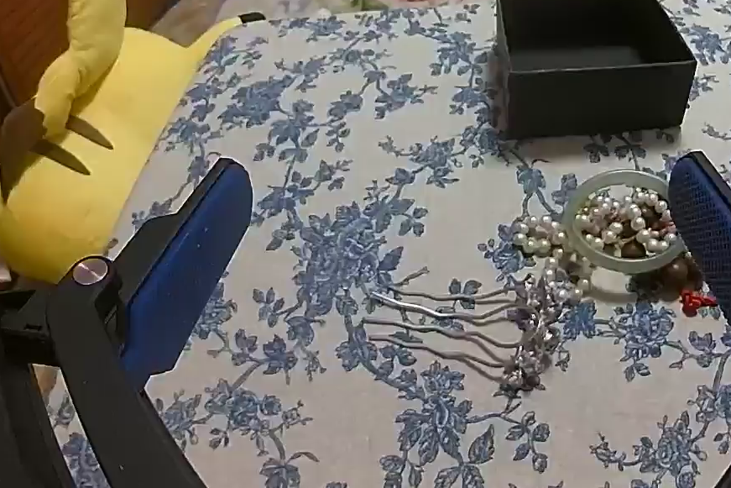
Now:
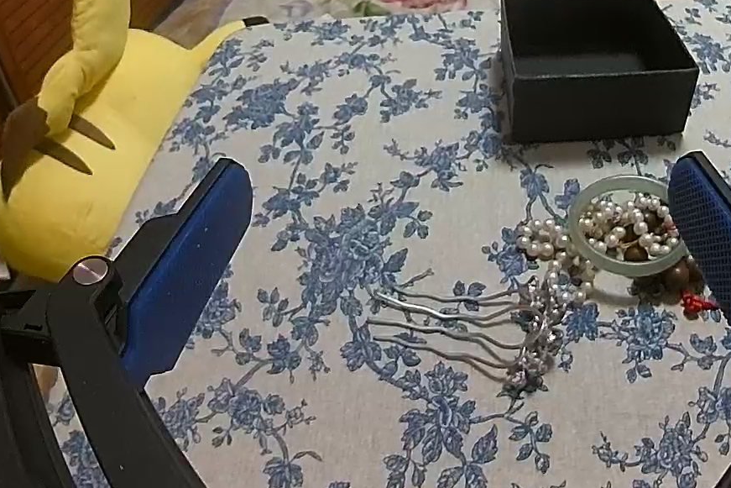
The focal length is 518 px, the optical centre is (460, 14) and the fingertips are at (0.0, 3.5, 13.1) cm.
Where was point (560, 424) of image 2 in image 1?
[557, 423]
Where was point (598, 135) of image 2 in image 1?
[595, 129]
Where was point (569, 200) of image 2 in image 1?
[566, 195]
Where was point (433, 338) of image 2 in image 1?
[429, 338]
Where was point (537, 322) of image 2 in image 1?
[534, 321]
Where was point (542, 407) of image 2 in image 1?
[539, 406]
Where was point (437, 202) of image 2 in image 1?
[433, 199]
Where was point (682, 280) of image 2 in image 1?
[681, 277]
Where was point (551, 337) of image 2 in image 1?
[548, 336]
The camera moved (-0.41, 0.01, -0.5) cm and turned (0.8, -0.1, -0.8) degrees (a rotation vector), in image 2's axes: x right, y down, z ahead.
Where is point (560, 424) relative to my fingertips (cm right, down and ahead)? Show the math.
Same point in image 1: (557, 423)
Lens distortion: large, but it has little effect on this depth
With the camera's turn undone = (557, 423) rotated by (-0.8, 0.1, 0.8) degrees = (553, 436)
Shift in y = 436 - 424 = 12 px
Pixels from centre = 436 - 14 = 422 px
Depth = (focal length × move down - pixels from centre × move ahead) / shift = (518 × 0.01 - 422 × (-0.5)) / 12 = (5.18 - (-211)) / 12 = 216.18 / 12 = 18.0 cm
Right of the camera ≈ 4.6 cm
Down from the camera ≈ 18.9 cm
Offset = (right, down, depth) - fingertips = (4.6, 18.9, 18.0) - (0.0, 3.5, 13.1) = (4.6, 15.4, 4.9) cm
Is that point where the fingertips would close? no
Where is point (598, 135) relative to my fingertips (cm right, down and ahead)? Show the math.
Same point in image 1: (595, 129)
Lens distortion: small
With the camera's turn undone = (595, 129) rotated by (-0.8, 0.1, 0.8) degrees = (595, 139)
Shift in y = 139 - 135 = 4 px, too small to triangulate
Estimated depth ≈ 34.7 cm
Right of the camera ≈ 9.7 cm
Down from the camera ≈ 8.5 cm
Offset = (right, down, depth) - fingertips = (9.7, 8.5, 34.7) - (0.0, 3.5, 13.1) = (9.7, 5.0, 21.6) cm
Is that point where the fingertips would close? no
